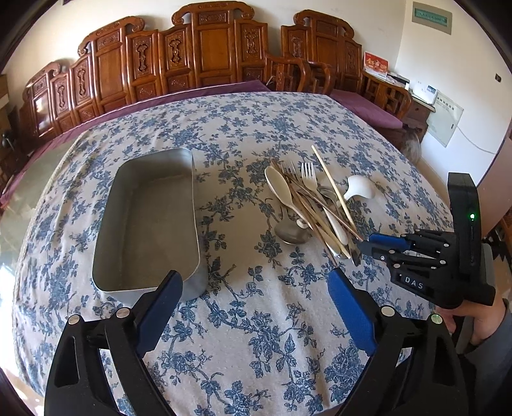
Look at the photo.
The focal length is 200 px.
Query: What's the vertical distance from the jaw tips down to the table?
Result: Approx. 8.5 centimetres
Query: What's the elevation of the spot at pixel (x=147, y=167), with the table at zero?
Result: Approx. 3.4 centimetres
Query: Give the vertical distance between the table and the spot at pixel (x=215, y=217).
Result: Approx. 0.0 centimetres
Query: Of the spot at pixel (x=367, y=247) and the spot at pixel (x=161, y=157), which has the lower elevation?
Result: The spot at pixel (x=367, y=247)
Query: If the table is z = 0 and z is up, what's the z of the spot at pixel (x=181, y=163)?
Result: Approx. 2.8 centimetres
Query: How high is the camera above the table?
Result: Approx. 20.9 centimetres
